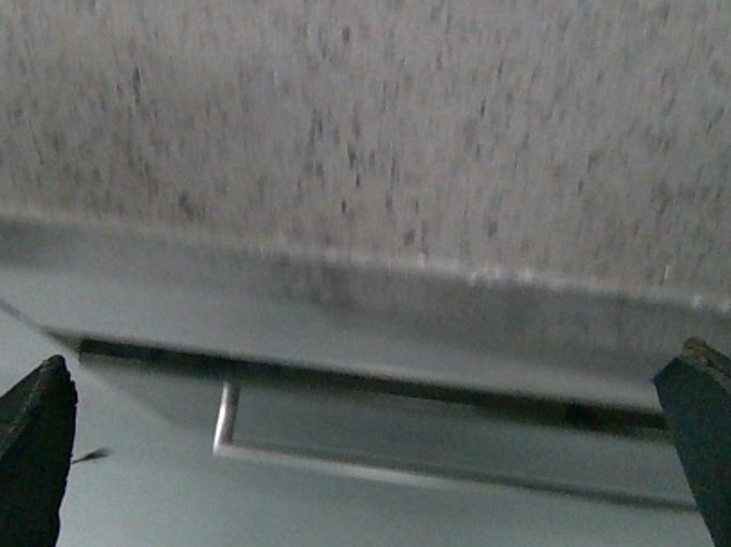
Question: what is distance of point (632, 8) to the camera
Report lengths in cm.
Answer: 16 cm

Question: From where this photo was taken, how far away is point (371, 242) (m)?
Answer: 0.15 m

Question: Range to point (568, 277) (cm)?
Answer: 15 cm

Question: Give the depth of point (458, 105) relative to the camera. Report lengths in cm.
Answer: 15 cm

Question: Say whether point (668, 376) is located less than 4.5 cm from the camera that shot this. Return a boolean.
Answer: false

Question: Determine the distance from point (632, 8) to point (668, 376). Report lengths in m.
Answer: 0.09 m

